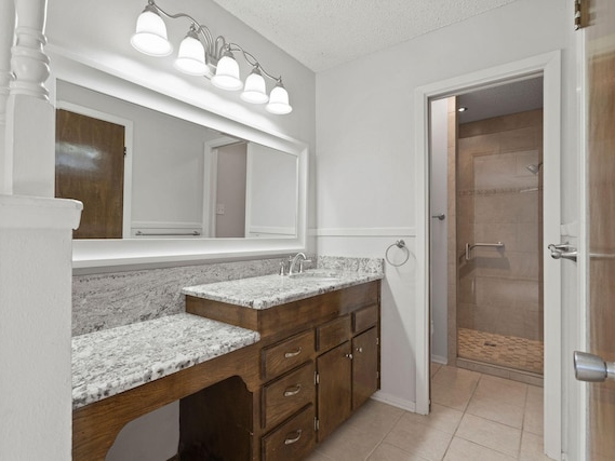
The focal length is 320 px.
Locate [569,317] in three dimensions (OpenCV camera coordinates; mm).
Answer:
(1232, 413, 1560)

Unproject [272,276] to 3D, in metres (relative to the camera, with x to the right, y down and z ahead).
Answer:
(-0.23, 0.30, 2.06)

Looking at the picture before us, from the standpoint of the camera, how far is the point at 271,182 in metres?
2.20

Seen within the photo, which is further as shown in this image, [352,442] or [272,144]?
[272,144]

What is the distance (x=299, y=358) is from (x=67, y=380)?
1.07 m

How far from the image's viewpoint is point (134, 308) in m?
1.36

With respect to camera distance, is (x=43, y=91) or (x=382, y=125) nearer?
(x=43, y=91)

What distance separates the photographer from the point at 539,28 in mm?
1787

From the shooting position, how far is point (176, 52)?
158 centimetres

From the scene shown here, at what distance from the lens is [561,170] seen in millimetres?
1731

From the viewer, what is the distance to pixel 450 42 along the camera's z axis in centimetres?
205

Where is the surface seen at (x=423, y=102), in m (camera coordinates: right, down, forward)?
(0.74, -0.83, 2.10)

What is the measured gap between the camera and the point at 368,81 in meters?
2.33

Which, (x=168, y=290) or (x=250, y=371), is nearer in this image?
(x=250, y=371)

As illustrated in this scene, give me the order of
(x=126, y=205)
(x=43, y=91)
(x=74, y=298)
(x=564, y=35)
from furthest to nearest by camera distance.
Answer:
(x=564, y=35) → (x=126, y=205) → (x=74, y=298) → (x=43, y=91)

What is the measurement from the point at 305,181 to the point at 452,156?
137 centimetres

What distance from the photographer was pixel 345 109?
7.93 feet

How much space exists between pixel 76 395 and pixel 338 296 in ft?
4.21

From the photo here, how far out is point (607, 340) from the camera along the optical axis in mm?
525

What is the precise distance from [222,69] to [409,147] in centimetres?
125

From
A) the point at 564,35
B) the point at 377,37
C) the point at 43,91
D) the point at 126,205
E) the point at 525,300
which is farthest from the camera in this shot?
the point at 525,300

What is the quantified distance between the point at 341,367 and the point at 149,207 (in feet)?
4.32

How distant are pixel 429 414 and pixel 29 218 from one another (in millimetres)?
2317
